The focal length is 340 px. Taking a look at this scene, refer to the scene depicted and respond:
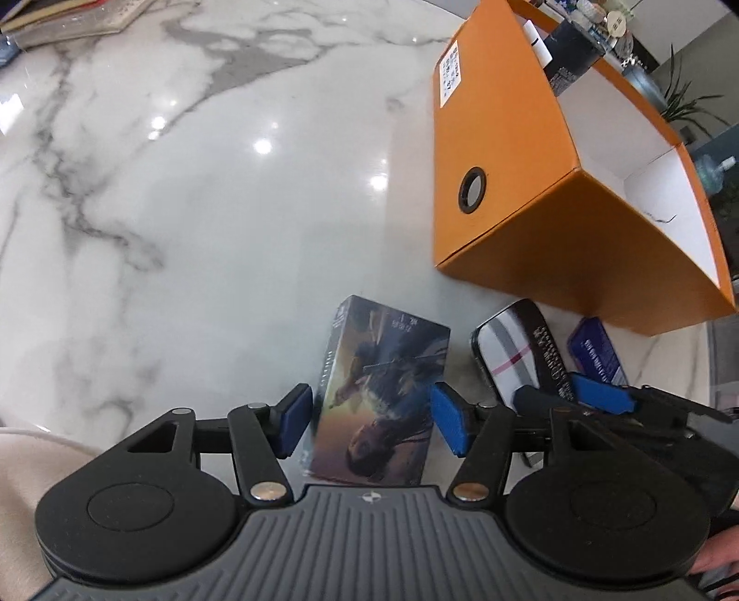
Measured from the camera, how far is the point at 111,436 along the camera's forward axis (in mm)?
124

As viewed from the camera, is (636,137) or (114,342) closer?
(114,342)

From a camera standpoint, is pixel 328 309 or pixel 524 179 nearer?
pixel 524 179

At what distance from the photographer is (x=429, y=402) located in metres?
0.142

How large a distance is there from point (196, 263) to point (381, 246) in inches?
4.05

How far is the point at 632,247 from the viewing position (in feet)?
0.450

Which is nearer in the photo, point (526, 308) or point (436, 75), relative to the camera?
point (526, 308)

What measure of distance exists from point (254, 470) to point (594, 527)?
69mm

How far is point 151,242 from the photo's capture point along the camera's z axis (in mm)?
154

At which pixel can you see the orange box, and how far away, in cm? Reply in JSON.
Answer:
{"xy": [504, 185], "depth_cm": 14.5}

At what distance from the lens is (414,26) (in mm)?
283

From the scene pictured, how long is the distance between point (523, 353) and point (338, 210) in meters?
0.137

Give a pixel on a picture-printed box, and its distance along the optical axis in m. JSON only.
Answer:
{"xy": [381, 393], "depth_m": 0.138}

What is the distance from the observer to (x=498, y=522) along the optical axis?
1.96 inches

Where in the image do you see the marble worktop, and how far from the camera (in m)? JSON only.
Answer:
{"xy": [185, 208], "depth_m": 0.164}

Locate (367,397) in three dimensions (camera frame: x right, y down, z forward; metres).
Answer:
(-0.002, 0.036, 0.135)

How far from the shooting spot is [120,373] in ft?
0.439

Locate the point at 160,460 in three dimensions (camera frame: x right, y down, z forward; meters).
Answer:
(-0.047, 0.034, 0.061)

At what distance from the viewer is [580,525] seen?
0.142 ft

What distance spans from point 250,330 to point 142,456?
0.105 metres
